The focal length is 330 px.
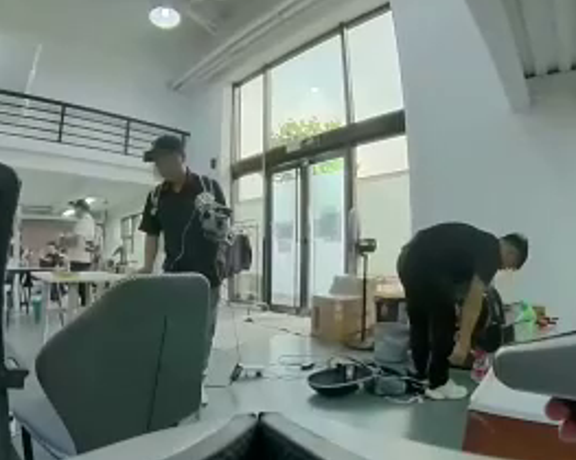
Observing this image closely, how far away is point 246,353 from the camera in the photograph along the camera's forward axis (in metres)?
2.70

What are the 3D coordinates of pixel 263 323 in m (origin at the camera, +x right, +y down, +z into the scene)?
(-0.290, 1.166, 4.022)

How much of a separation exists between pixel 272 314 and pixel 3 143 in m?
4.43

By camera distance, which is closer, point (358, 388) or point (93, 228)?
point (358, 388)

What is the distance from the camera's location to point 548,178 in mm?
2750

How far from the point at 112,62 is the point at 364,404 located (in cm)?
574.7

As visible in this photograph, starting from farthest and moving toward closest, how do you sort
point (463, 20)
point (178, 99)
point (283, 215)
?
point (178, 99) > point (283, 215) > point (463, 20)

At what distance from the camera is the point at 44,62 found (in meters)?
3.86

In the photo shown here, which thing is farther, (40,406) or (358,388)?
(358,388)

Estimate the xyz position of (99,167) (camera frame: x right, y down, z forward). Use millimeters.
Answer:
(-2825, -994, 4514)

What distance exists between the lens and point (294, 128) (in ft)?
16.14

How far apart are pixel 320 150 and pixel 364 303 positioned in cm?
223.1

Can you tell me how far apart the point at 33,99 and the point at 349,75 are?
4.46m

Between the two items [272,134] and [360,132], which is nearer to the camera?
[360,132]

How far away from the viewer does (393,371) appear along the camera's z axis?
7.311 feet

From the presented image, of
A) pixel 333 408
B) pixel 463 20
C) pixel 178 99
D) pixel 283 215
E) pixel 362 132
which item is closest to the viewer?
pixel 333 408

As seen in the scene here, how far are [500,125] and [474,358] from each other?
225.7 cm

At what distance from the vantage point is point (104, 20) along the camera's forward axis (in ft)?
14.22

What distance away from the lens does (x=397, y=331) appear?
272.8 cm

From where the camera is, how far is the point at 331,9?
162.80 inches

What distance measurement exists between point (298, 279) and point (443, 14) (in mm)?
3812

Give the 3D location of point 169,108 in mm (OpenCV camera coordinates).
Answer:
(-2100, -2246, 5624)

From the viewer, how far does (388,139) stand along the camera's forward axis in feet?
13.38
